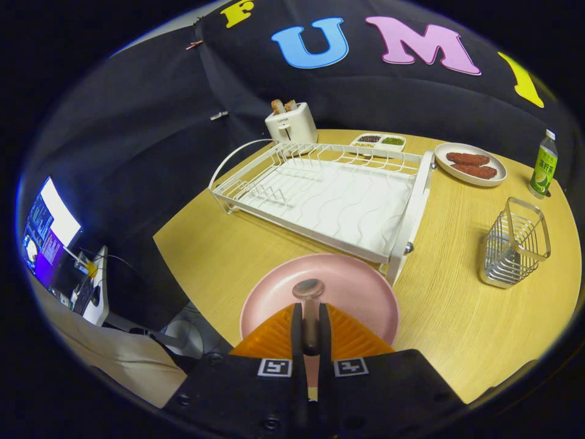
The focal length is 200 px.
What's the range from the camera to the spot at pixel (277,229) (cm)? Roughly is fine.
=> 38 centimetres
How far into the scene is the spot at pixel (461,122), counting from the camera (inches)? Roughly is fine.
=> 16 inches
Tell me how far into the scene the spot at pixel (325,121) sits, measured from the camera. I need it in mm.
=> 770 millimetres
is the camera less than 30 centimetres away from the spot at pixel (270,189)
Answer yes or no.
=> no
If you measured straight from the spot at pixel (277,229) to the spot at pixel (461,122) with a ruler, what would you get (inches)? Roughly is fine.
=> 29 inches
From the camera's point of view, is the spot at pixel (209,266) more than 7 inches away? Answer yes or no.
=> yes
